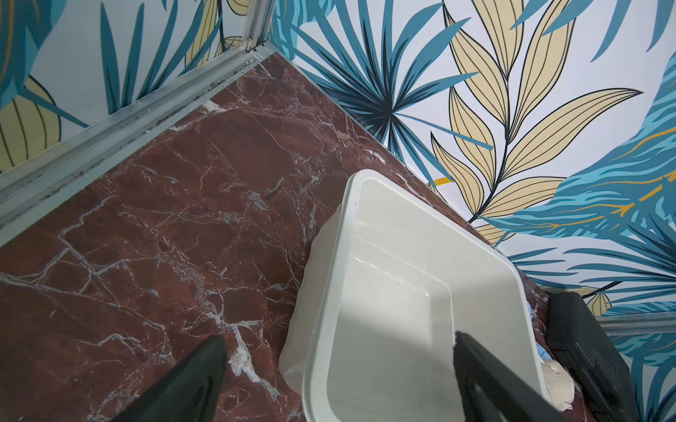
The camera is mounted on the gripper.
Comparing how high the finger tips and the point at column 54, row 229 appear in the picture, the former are lower.
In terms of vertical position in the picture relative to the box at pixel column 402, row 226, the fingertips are further down.
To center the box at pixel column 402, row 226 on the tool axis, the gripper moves 0.08 m right and 0.07 m down.
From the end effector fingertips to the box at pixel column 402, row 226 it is 0.23 m.
